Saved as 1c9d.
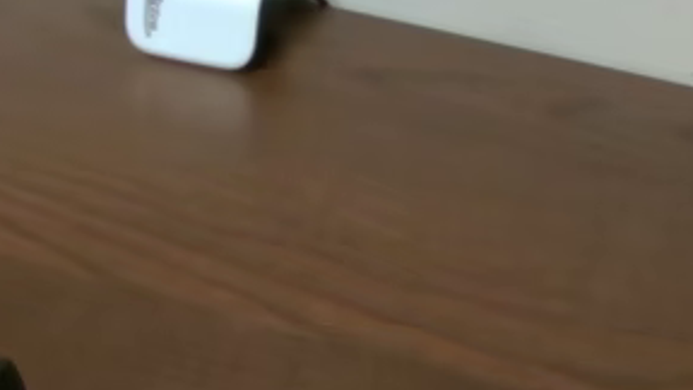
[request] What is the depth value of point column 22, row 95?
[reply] 18.6 in
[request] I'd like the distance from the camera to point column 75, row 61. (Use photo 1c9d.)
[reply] 20.2 in
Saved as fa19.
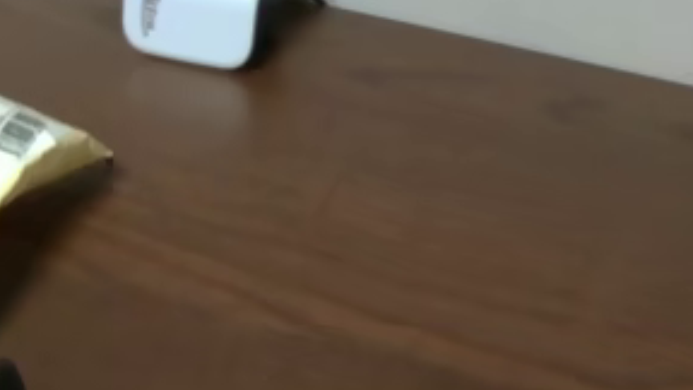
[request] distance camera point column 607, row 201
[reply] 17.4 in
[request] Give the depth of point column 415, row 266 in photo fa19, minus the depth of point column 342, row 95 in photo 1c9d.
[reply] -5.2 in
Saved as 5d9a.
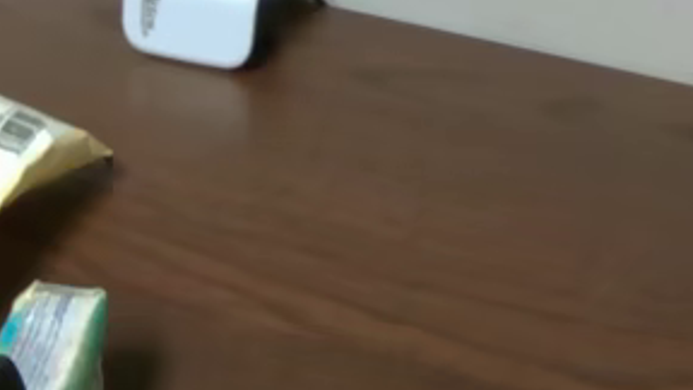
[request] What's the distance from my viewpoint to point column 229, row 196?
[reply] 16.2 in
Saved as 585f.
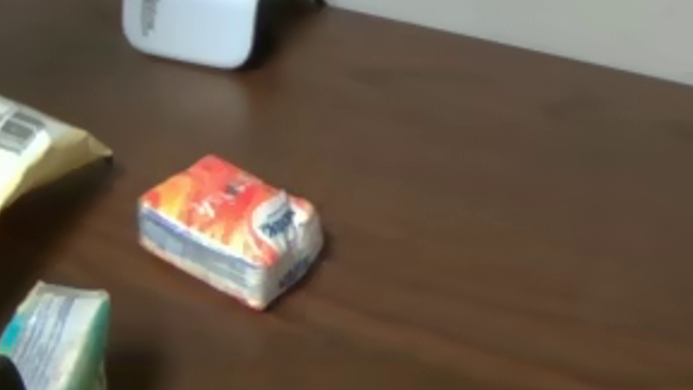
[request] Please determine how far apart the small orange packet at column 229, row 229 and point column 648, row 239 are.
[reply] 9.0 in
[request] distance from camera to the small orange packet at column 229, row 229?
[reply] 13.4 in
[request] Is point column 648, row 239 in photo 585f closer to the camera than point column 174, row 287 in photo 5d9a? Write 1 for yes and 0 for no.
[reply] 0
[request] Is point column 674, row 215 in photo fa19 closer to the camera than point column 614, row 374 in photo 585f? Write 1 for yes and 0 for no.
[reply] 0
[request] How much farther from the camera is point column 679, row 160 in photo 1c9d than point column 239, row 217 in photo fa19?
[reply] 3.6 in
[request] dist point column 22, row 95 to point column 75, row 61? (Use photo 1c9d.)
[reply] 2.0 in
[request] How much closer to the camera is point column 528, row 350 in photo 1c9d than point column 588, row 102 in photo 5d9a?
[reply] 7.9 in
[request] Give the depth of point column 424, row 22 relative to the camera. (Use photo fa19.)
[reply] 24.4 in
